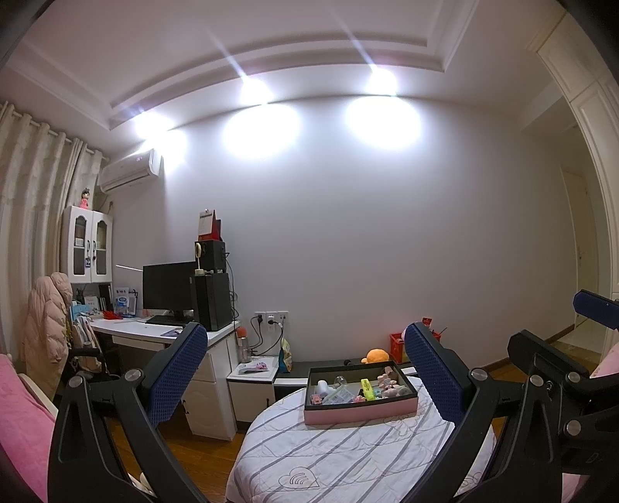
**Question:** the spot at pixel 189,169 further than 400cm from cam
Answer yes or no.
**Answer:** No.

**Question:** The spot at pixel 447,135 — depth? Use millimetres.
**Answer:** Approximately 1670mm.

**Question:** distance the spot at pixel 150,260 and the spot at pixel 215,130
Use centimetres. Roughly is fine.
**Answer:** Approximately 131cm.

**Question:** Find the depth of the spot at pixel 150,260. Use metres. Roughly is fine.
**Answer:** Approximately 1.83m.

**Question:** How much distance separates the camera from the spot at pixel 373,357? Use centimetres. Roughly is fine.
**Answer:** Approximately 134cm.

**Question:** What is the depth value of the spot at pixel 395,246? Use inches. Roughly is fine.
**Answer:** Approximately 65in.

